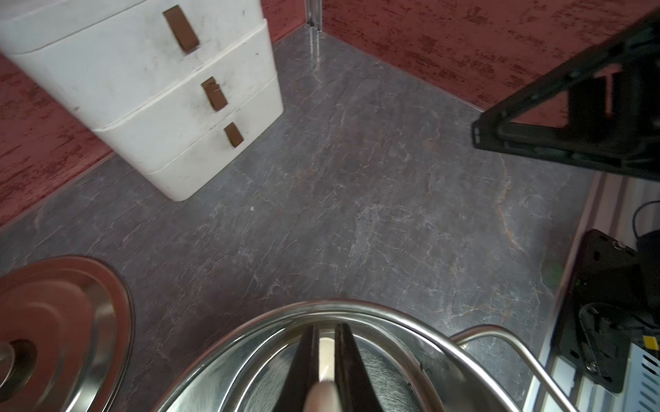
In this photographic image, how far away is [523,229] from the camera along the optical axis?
1.206ft

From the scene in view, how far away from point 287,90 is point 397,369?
1.684 feet

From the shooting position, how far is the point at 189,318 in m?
0.311

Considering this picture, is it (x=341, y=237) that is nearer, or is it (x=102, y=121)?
(x=102, y=121)

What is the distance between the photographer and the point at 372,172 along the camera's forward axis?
41.5 cm

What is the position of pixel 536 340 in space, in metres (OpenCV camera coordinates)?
(0.272, 0.166, 0.300)

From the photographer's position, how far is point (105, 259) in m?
0.346

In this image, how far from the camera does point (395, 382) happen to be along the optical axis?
275 mm

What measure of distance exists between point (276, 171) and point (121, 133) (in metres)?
0.210

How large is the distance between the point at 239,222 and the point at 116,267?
7.16 inches

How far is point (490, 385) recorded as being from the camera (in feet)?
0.459

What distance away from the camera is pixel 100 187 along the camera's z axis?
0.399 m

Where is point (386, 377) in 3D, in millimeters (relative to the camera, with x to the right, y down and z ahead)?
(70, 194, 277)

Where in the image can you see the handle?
[325,356]

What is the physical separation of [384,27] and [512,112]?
57.7cm

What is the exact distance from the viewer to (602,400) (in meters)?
0.271

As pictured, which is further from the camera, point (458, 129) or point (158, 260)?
point (458, 129)

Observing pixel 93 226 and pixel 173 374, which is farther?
pixel 93 226
